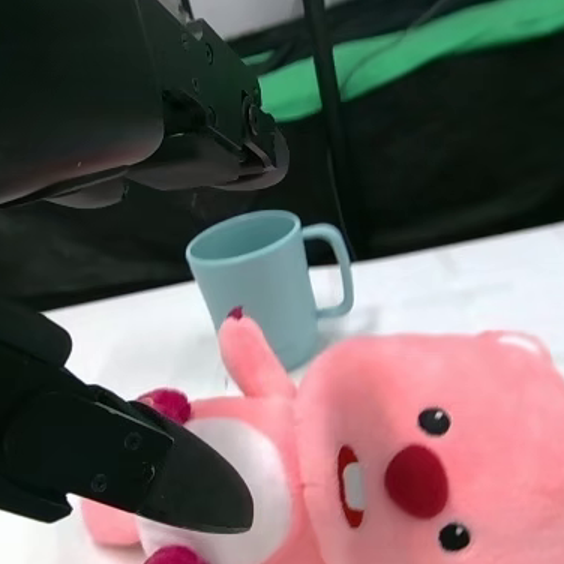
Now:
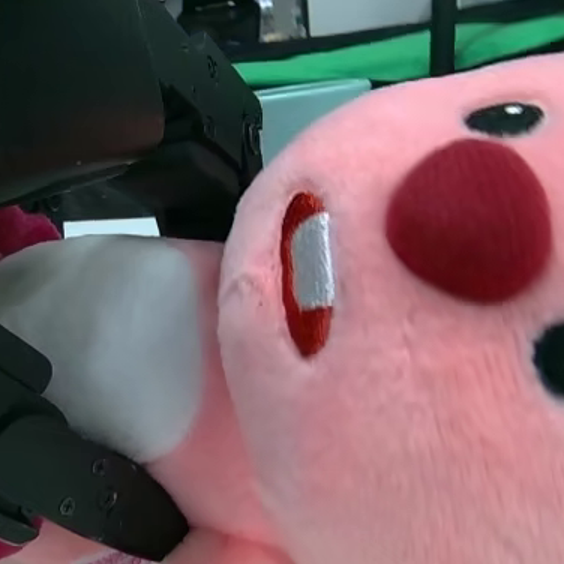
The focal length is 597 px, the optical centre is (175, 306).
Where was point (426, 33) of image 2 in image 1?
[317, 67]
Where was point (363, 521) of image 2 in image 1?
out of view
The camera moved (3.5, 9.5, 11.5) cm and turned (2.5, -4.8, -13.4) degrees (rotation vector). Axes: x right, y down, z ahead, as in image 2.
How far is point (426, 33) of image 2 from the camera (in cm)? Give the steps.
Same point in image 1: (317, 67)
Lens distortion: small
Corrected for the turn = (317, 67) rotated by (-2.5, 4.8, 13.4) degrees = (418, 136)
Parallax in y = 136 - 33 = 103 px
Pixels from centre = 136 - 306 = -170 px
Depth = (focal length * move down - pixels from centre * move ahead) / parallax = (597 * 9.5 - (-170) * 11.5) / 103 = (5671.5 - (-1955)) / 103 = 7626.5 / 103 = 74.0 cm
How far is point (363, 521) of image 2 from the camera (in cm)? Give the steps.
Same point in image 1: out of view, so can't triangulate
Depth: about 6.8 cm
